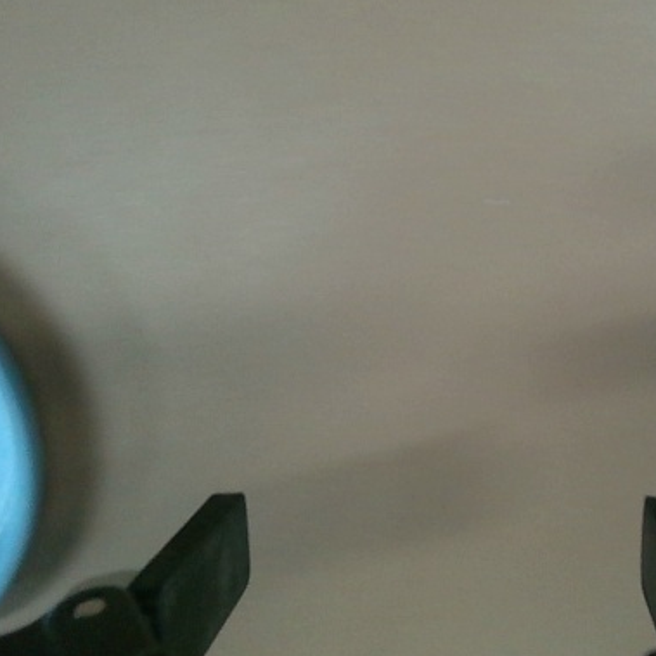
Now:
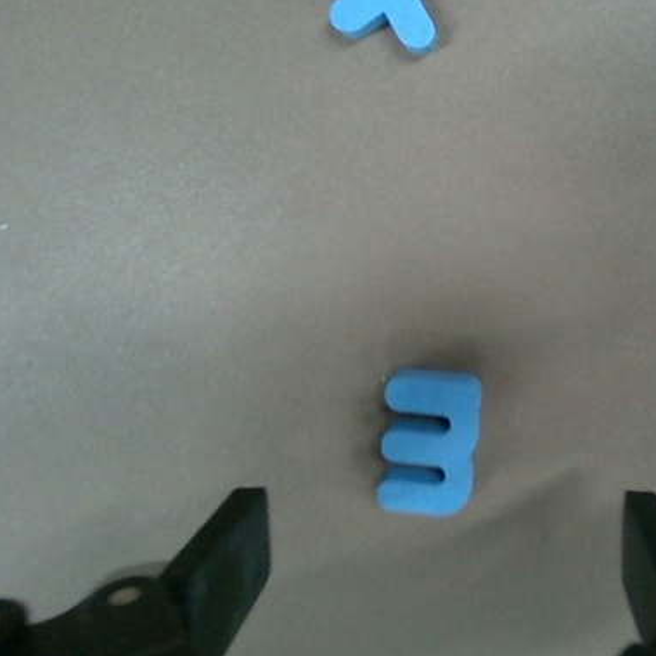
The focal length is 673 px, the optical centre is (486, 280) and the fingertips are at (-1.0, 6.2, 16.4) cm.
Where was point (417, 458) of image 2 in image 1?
out of view
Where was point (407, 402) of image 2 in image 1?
out of view
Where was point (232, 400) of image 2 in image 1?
[612, 340]
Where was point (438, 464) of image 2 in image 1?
out of view
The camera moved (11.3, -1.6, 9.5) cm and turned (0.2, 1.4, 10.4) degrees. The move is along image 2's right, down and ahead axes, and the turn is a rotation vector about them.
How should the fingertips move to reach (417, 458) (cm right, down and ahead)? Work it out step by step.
Match in image 1: out of view, so can't triangulate
Estimated depth: about 16.8 cm
Right of the camera = (x - centre x) * depth / focal length = (417 - 486) * 16.8 / 673 = -1.7 cm
Down from the camera = (y - centre y) * depth / focal length = (458 - 280) * 16.8 / 673 = 4.4 cm
Offset = (right, down, depth) - fingertips = (-1.7, 4.4, 16.8) - (-1.0, 6.2, 16.4) = (-0.7, -1.8, 0.4) cm
Would closing now pinch that exact spot? maybe
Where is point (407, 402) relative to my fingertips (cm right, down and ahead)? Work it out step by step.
Match in image 1: out of view, so can't triangulate
Estimated depth: about 16.5 cm
Right of the camera = (x - centre x) * depth / focal length = (407 - 486) * 16.5 / 673 = -1.9 cm
Down from the camera = (y - centre y) * depth / focal length = (402 - 280) * 16.5 / 673 = 3.0 cm
Offset = (right, down, depth) - fingertips = (-1.9, 3.0, 16.5) - (-1.0, 6.2, 16.4) = (-0.9, -3.2, 0.1) cm
Would closing now pinch that exact spot? no
